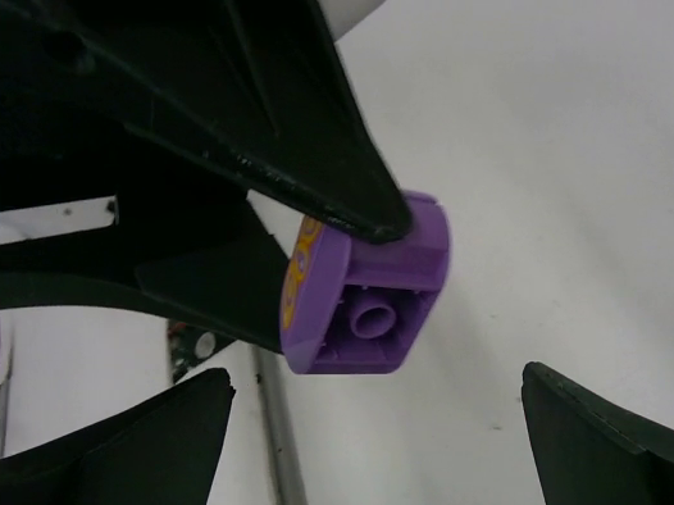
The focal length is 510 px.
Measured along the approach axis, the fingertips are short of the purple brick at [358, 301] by 0.011 meters.
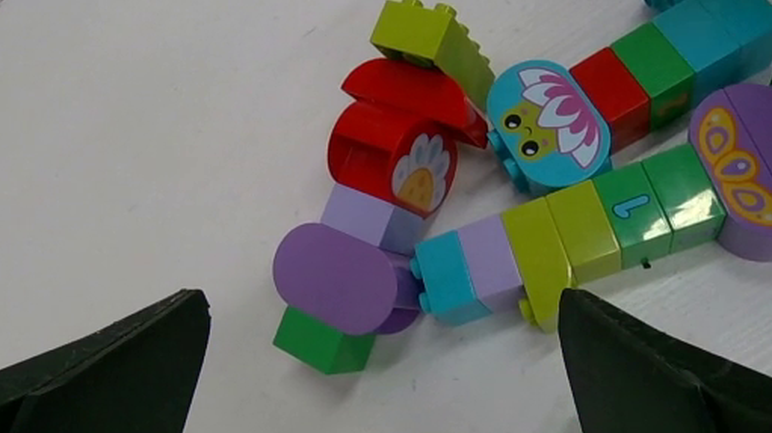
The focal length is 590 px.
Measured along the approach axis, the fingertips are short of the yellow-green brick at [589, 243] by 0.057 meters.
